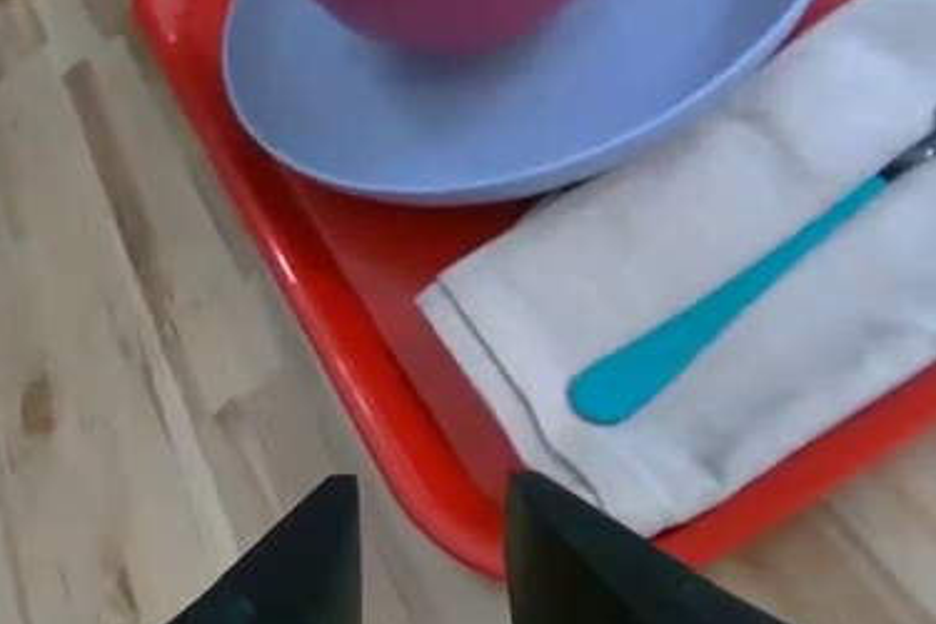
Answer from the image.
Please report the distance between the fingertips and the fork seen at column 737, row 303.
17.8 centimeters
